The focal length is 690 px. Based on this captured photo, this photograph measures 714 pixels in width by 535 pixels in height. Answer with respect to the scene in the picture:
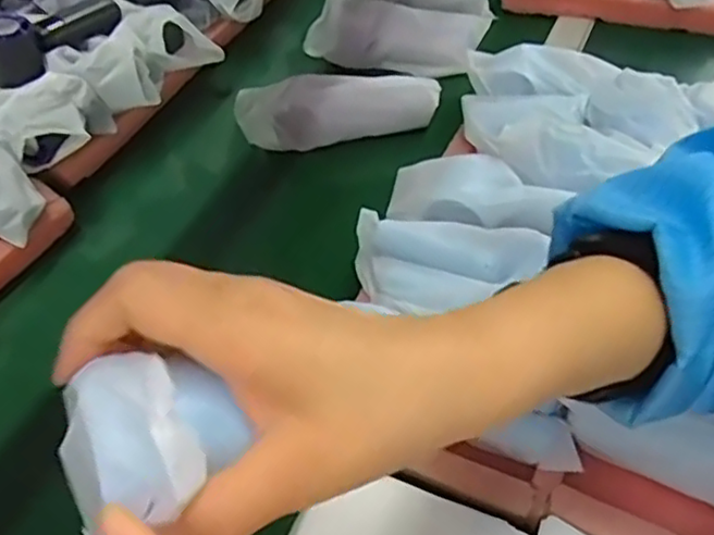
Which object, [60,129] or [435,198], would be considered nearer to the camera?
[435,198]

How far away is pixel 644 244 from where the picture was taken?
10.93 inches

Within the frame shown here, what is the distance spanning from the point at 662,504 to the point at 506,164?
0.27 m

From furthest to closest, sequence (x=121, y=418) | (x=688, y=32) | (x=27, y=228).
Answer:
(x=688, y=32), (x=27, y=228), (x=121, y=418)

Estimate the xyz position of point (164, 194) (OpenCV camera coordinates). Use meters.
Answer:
(-0.223, -0.085, 0.798)

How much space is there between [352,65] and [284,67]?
14.5 cm

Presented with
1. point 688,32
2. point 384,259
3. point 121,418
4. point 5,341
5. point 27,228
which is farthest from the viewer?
point 688,32

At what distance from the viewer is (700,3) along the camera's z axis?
744mm

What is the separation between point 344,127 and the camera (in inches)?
26.93

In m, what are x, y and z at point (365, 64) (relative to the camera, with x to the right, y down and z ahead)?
(0.009, -0.225, 0.763)

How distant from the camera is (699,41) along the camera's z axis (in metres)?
0.77

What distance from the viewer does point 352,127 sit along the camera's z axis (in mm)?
685

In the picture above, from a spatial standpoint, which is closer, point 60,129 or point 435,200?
point 435,200

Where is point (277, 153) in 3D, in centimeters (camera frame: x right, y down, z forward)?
(-8.1, -11.6, 70.1)

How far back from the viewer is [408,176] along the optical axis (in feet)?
1.85

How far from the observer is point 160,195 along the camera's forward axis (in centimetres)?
79.5

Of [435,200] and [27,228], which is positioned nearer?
[435,200]

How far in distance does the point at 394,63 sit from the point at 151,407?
62.1 centimetres

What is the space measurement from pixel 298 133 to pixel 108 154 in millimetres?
202

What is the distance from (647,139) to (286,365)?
438 mm

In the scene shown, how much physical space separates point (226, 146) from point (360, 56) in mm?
200

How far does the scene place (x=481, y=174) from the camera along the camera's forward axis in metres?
0.54

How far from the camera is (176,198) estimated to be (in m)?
0.81
